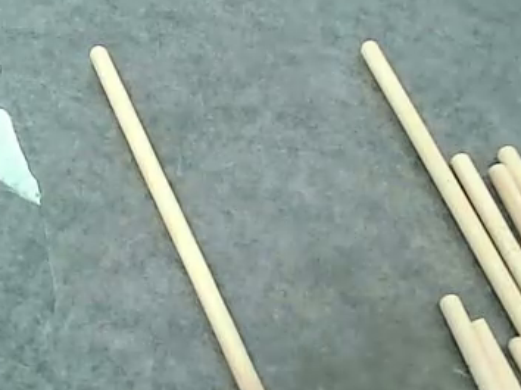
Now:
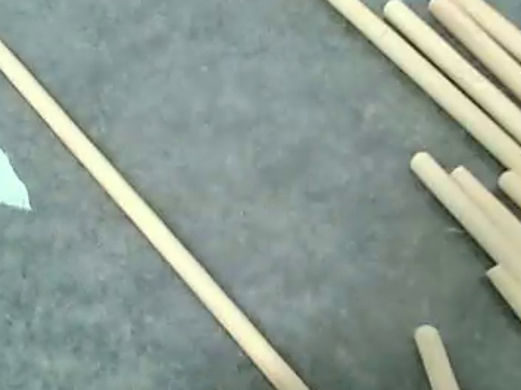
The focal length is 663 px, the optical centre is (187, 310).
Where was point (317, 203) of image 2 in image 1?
[350, 307]
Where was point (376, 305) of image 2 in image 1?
out of view
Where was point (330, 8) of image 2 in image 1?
[406, 140]
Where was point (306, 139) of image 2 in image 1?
[356, 246]
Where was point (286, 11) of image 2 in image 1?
[368, 128]
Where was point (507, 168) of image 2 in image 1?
[519, 334]
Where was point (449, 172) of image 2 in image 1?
[471, 320]
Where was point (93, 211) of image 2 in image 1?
[148, 243]
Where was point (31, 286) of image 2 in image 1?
[69, 294]
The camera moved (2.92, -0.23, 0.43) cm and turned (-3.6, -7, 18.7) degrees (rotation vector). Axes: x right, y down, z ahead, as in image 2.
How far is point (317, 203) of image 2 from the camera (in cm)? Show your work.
Match in image 1: (350, 307)
Lens distortion: small
Corrected for the turn = (350, 307) rotated by (3.6, 7, -18.7) degrees = (422, 197)
Shift in x = 422 - 317 = 105 px
Pixels from centre = 422 - 187 = 235 px
Depth = (focal length · move right - pixels from centre · move ahead) / shift = (663 · 2.92 - 235 · 0.43) / 105 = (1935.96 - 101.05) / 105 = 1834.91 / 105 = 17.5 cm
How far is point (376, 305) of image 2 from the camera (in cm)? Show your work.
Match in image 1: out of view, so can't triangulate
Depth by eye ≈ 16.6 cm
